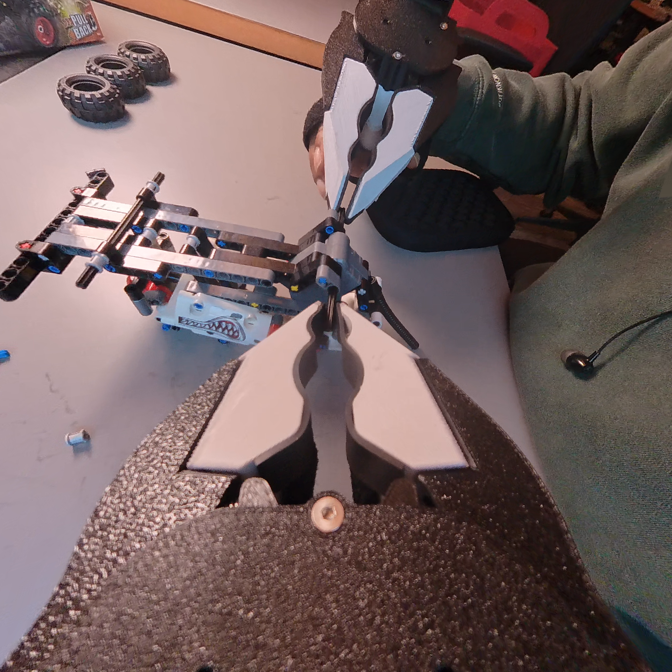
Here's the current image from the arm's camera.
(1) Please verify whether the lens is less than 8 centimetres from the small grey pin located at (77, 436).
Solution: No.
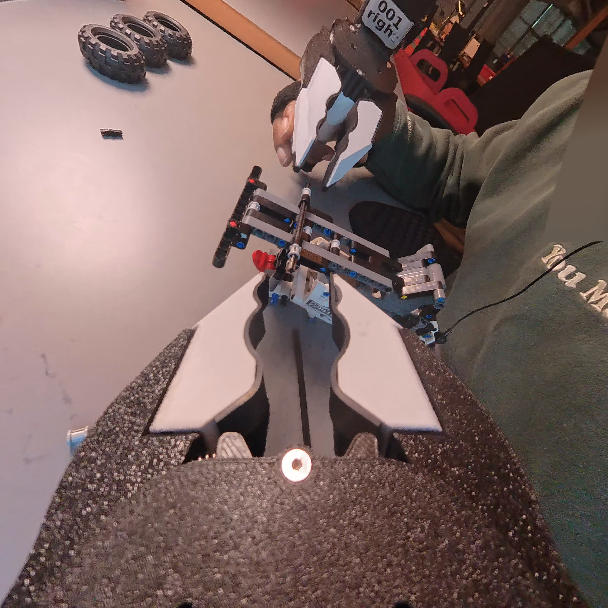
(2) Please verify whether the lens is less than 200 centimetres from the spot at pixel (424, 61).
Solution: Yes.
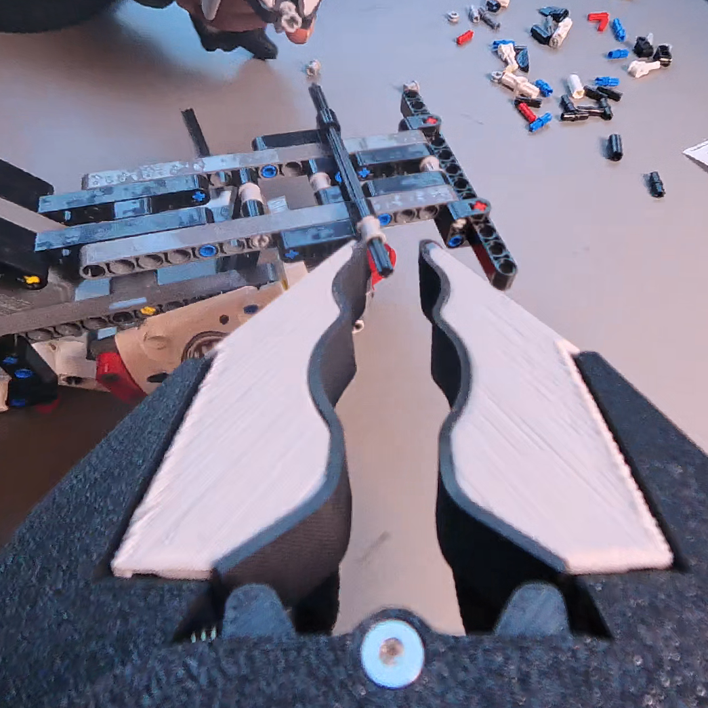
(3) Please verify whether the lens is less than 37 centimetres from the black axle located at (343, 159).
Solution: Yes.
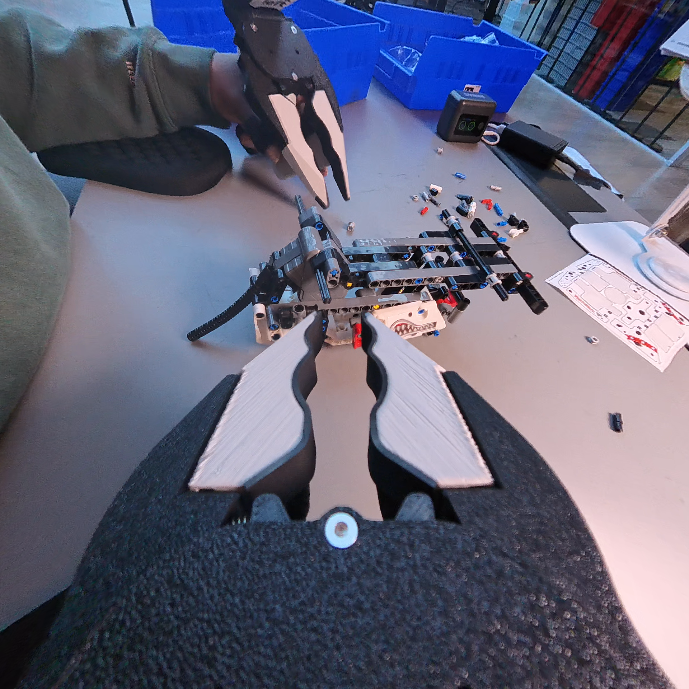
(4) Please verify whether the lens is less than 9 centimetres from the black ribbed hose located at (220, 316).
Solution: No.
